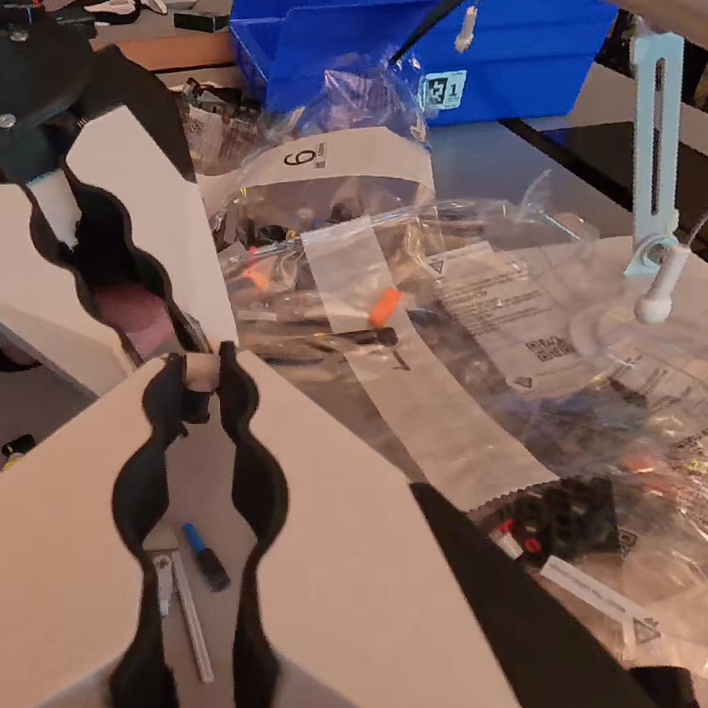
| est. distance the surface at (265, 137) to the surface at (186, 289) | 41.7 cm |
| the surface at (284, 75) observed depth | 56.2 cm |
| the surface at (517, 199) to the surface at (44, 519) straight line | 49.8 cm |
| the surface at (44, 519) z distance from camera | 7.8 cm |
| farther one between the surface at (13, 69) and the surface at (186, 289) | The surface at (13, 69) |
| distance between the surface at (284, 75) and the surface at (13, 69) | 38.9 cm |
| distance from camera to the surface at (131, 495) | 8.9 cm |
